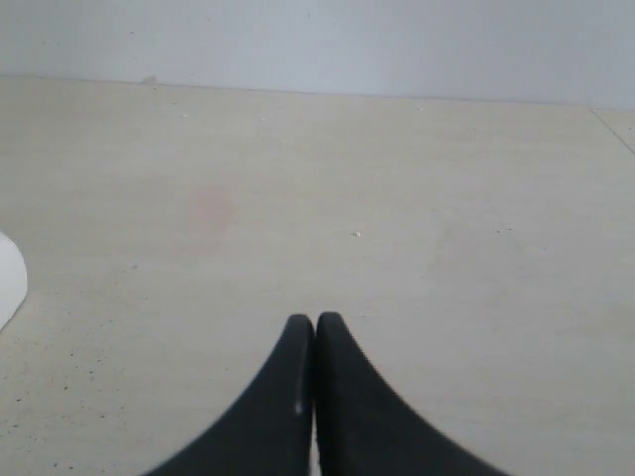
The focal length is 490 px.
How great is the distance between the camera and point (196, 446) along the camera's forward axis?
6.6 centimetres

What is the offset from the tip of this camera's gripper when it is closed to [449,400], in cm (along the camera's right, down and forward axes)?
(8.3, 8.1, 18.3)

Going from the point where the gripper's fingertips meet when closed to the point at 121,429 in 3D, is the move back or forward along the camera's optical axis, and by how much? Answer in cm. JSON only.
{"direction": "forward", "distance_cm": 16.0}

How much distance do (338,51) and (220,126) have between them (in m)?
0.18

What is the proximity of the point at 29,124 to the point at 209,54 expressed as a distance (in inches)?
9.01

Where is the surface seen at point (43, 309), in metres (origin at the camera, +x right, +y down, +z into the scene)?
(-0.192, 0.065, 0.347)

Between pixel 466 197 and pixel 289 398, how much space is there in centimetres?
43.2

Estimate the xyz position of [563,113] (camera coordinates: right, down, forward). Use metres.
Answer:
(0.325, -0.136, 0.651)

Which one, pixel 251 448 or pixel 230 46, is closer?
pixel 251 448

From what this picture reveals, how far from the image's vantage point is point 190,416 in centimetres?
28.8

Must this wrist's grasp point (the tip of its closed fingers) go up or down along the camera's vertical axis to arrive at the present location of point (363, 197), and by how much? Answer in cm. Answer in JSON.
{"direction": "up", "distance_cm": 5.0}

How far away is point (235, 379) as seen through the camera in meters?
0.31

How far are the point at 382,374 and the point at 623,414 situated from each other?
14.7 cm

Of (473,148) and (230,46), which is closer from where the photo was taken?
(473,148)

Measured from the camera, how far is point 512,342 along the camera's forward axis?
0.34 m

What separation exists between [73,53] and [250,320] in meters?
0.49

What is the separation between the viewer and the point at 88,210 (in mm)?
440

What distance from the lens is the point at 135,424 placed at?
0.28 metres

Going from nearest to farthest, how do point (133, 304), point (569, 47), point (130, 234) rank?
1. point (133, 304)
2. point (130, 234)
3. point (569, 47)

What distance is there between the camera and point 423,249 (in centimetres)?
41.7

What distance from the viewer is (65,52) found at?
2.109 ft

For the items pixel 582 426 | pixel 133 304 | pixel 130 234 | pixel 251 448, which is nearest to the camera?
pixel 251 448

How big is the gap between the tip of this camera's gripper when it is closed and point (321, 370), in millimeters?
26

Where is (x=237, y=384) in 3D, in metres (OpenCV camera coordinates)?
(-0.049, 0.104, 0.306)

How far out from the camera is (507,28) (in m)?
0.60

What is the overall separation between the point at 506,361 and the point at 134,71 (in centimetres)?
57.2
